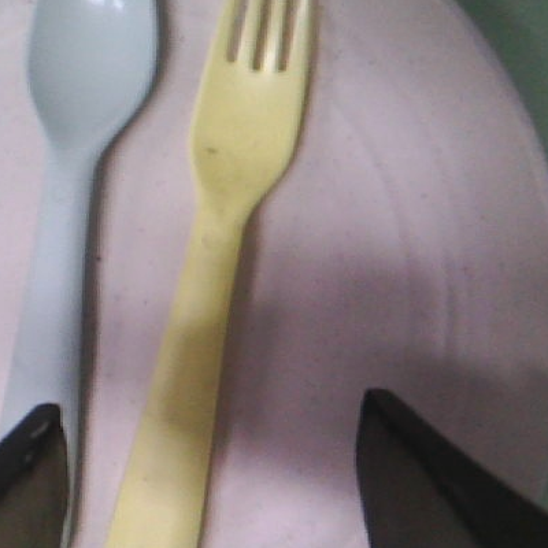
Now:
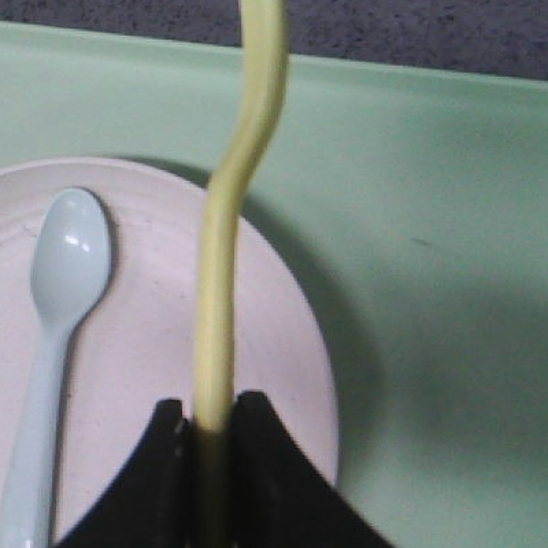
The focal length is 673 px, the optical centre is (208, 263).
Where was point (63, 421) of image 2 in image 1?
[90, 296]
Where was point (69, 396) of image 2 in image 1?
[97, 259]
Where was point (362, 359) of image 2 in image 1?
out of view
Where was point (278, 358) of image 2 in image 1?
[441, 202]
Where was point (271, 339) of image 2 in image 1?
[431, 171]
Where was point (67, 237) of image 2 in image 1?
out of view
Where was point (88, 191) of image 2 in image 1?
out of view
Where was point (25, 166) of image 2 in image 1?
out of view
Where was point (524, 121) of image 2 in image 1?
out of view
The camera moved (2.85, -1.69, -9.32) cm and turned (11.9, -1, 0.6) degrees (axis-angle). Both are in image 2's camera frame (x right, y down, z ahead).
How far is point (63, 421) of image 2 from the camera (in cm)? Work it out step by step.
Same point in image 1: (90, 296)
Lens distortion: small
With the camera's turn undone = (90, 296) rotated by (-11.9, 1, -0.6) degrees = (100, 441)
Parallax in x = 100 − 63 = 37 px
Pixels from centre = 100 − 208 = -108 px
Depth = (focal length × move right − pixels from centre × move ahead) / parallax = (673 × 2.85 − (-108) × (-9.32)) / 37 = (1918.05 − 1006.56) / 37 = 911.49 / 37 = 24.6 cm
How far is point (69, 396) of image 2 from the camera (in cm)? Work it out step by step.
Same point in image 1: (97, 259)
Lens distortion: small
With the camera's turn undone = (97, 259) rotated by (-11.9, 1, -0.6) degrees = (108, 402)
Parallax in x = 108 − 69 = 39 px
Pixels from centre = 108 − 208 = -100 px
Depth = (focal length × move right − pixels from centre × move ahead) / parallax = (673 × 2.85 − (-100) × (-9.32)) / 39 = (1918.05 − 932) / 39 = 986.05 / 39 = 25.3 cm
